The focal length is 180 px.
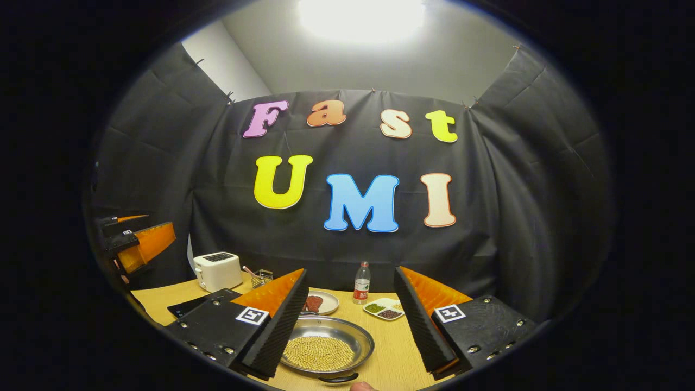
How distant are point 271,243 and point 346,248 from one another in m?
0.394

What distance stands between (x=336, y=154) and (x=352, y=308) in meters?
0.825

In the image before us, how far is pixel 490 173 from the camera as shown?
0.694 m

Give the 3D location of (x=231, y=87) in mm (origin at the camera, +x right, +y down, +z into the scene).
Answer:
(-1554, -1686, 1416)

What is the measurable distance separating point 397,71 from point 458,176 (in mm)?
2053

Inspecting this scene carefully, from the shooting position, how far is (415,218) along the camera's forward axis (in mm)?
777

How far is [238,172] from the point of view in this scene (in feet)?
2.888

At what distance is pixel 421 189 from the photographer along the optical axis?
797mm

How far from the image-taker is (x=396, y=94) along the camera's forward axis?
0.937 meters

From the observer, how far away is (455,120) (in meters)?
0.845

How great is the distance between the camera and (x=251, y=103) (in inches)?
36.77

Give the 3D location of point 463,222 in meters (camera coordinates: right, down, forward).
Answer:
(0.575, 0.128, 0.727)

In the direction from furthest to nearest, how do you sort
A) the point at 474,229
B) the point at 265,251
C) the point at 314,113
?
the point at 314,113 > the point at 265,251 > the point at 474,229

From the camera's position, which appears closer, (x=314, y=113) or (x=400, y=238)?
(x=400, y=238)

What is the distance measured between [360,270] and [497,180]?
2.794ft

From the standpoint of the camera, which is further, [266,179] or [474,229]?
[266,179]

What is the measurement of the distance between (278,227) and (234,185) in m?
0.410

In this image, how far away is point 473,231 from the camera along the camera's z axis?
69.9 centimetres

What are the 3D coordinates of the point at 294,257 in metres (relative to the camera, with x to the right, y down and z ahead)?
(-0.274, 0.328, 0.798)

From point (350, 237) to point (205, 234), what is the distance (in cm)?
87.1

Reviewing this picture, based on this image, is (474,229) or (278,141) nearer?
(474,229)

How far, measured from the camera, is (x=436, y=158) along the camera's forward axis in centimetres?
81.5

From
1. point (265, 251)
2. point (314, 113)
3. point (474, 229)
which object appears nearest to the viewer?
point (474, 229)
